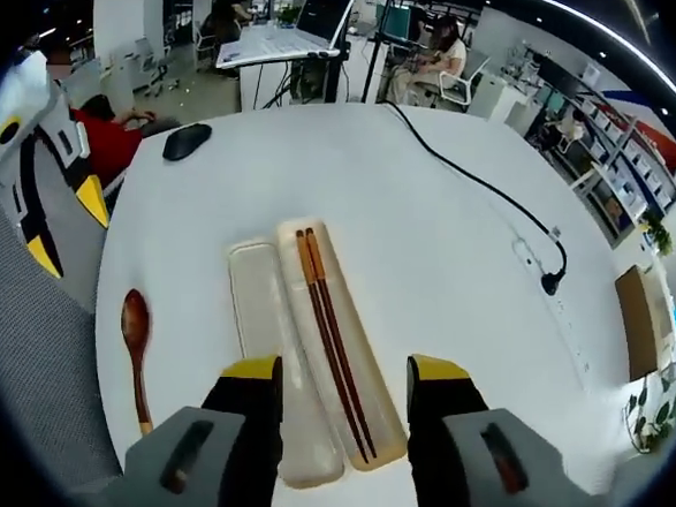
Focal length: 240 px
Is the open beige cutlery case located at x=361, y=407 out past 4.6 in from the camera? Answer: yes
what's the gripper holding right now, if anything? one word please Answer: nothing
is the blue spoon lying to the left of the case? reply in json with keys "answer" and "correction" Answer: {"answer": "no", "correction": "the spoon to the left of the case is brown, not blue"}
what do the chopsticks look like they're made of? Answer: they look like they're made of wood.
